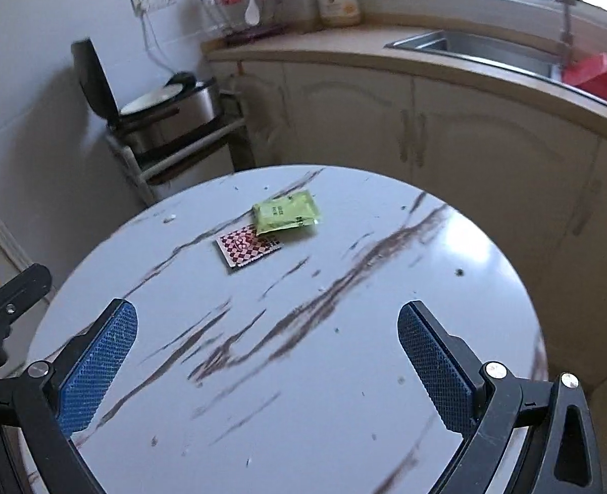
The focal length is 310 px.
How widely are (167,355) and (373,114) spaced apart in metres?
0.73

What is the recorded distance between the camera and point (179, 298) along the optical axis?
32.9 cm

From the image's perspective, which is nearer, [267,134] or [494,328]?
[494,328]

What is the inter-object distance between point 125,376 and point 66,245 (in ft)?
3.70

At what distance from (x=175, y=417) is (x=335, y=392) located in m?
0.14

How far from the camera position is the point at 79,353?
7.1cm

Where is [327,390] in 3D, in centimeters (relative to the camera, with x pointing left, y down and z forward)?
(-2.3, 12.1, 24.3)

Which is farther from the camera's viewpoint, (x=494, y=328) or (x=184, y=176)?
(x=184, y=176)

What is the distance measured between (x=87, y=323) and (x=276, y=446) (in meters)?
0.27

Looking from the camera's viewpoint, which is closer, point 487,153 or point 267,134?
point 487,153

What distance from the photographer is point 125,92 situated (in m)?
0.94

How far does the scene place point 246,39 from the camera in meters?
1.02

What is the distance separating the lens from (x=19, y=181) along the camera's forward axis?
78.1 cm

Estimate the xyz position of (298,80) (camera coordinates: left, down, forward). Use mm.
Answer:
(3, -499, 843)

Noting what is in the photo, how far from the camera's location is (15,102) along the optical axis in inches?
25.42

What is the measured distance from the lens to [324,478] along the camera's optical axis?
190 mm

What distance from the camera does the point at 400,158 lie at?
2.550 feet

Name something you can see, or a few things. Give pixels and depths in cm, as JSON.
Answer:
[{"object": "green packet", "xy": [286, 211], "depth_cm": 39.1}, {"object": "red-and-white chequered packet", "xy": [249, 245], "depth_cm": 37.2}, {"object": "small white scrap", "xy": [168, 219], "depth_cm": 43.7}, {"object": "round marble-pattern table", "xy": [369, 369], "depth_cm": 25.0}]
